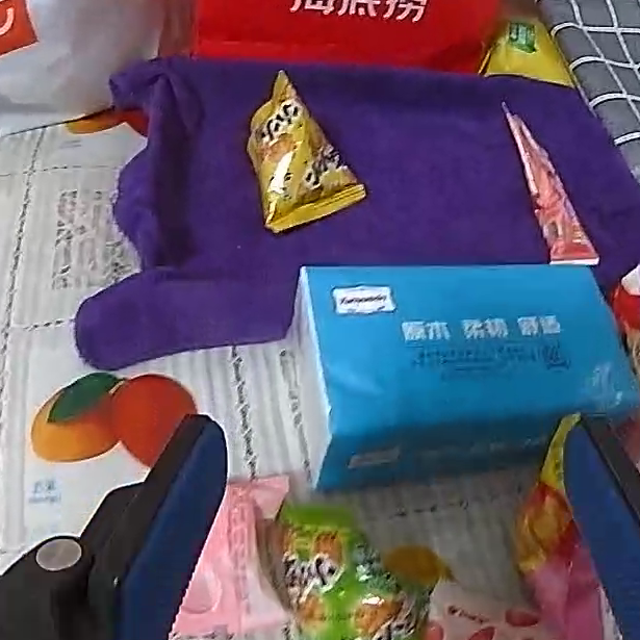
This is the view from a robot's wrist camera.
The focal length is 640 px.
Left/right direction to push the yellow snack packet at pixel [298, 160] to the purple cloth at pixel [407, 176]: right.
Along the image's vertical axis, the blue tissue box at pixel [459, 368] is displaced from the pink stick packet at pixel [547, 192] in this direction: down.
Taking the pink stick packet at pixel [547, 192] as reference, the yellow snack packet at pixel [298, 160] appears on the left side in the photo.
For it to be horizontally centred in the picture, the blue tissue box at pixel [459, 368] would have to travel to the left.
toward the pink stick packet at pixel [547, 192], the camera-relative depth direction for the blue tissue box at pixel [459, 368]: farther
